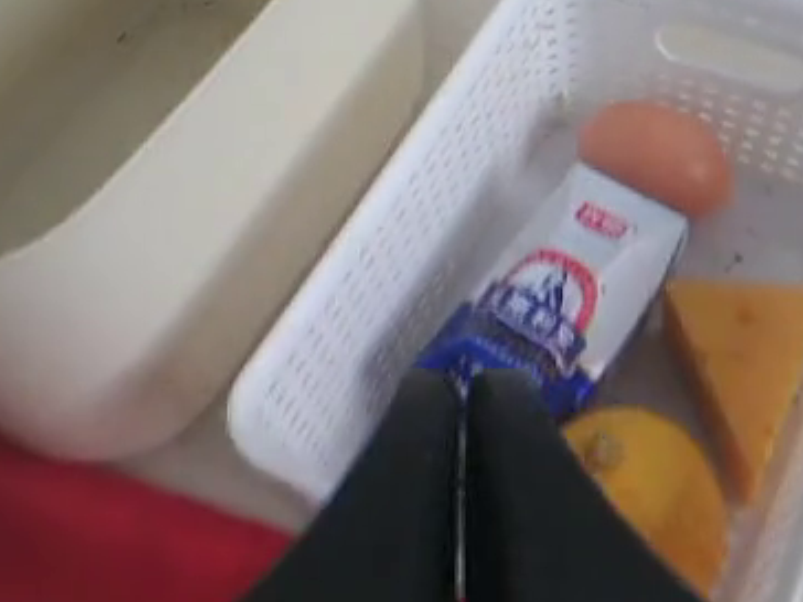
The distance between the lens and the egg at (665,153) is 14.9 inches.
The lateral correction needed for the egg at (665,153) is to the right.
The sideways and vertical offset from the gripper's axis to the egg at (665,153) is 2.9 inches to the right and 2.4 inches down.
